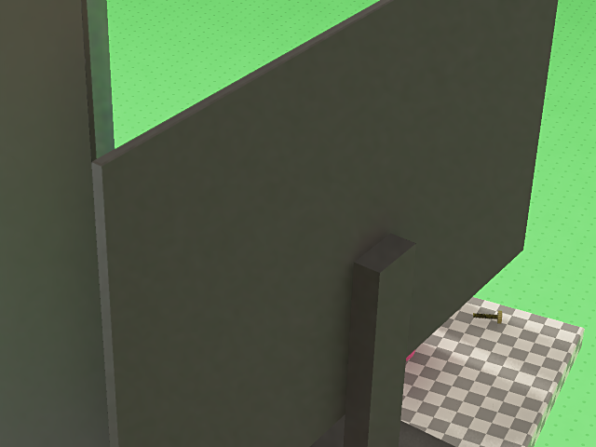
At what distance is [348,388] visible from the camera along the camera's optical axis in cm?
115.5

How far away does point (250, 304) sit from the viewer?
0.976 metres

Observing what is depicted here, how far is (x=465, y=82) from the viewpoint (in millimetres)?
1147

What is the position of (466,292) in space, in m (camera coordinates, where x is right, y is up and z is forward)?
(0.164, -0.068, 1.312)

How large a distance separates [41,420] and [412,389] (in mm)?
492

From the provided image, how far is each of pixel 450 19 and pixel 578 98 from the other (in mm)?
2516

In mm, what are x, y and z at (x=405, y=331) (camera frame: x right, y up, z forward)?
(93, -93, 1156)

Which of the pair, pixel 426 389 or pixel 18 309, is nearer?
pixel 18 309

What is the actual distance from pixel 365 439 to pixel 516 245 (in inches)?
12.44

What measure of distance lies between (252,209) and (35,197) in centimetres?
14.8

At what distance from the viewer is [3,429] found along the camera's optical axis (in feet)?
3.316

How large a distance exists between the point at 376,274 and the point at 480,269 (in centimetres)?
27.1

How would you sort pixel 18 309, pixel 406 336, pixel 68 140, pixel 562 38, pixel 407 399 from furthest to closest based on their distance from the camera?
pixel 562 38, pixel 407 399, pixel 406 336, pixel 18 309, pixel 68 140

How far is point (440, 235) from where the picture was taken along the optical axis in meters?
1.215

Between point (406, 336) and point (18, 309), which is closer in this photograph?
point (18, 309)

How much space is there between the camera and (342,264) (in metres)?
1.073

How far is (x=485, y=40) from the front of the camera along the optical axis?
1153 mm

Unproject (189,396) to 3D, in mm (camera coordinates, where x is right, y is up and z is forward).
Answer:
(-77, -122, 948)

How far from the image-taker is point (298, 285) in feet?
3.363

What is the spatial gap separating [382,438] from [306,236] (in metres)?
0.267

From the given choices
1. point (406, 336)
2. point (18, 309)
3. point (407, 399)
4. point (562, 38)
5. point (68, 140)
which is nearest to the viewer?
point (68, 140)

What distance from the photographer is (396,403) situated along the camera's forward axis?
1193 mm
